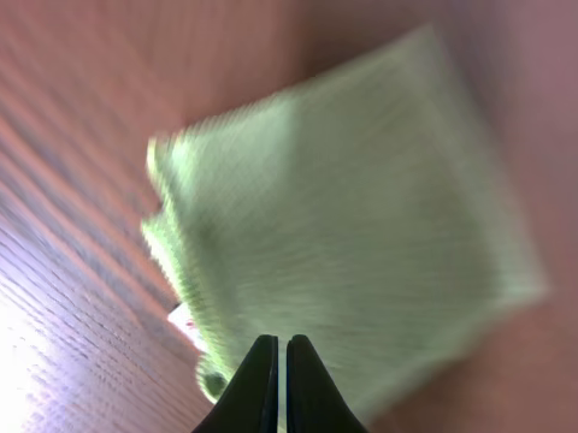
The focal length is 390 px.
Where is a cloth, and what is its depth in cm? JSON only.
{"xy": [334, 232], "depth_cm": 19.2}
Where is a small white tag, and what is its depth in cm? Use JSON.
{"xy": [178, 318], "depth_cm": 17.1}
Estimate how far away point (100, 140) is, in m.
0.157
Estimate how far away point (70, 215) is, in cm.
15.6
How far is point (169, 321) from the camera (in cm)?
17.0
